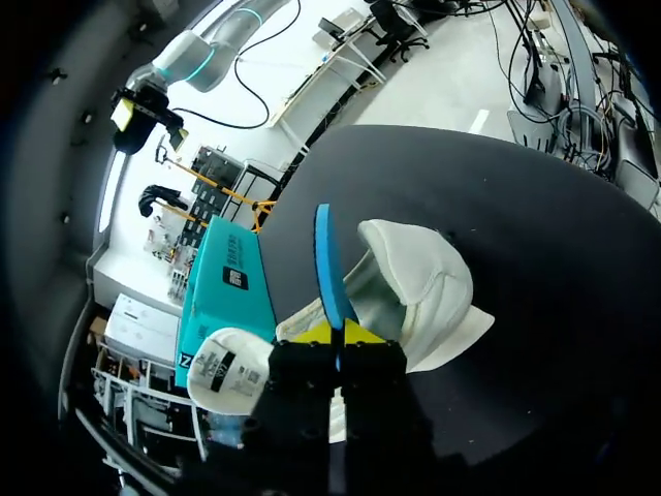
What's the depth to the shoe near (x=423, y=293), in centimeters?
Around 9.7cm.
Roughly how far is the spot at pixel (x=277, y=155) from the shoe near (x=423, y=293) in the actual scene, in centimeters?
Somewhere around 311.8cm.
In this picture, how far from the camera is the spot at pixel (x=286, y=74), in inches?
Somewhere near 90.6in.
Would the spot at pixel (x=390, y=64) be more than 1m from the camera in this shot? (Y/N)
Y
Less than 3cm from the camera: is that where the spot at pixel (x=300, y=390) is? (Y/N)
N
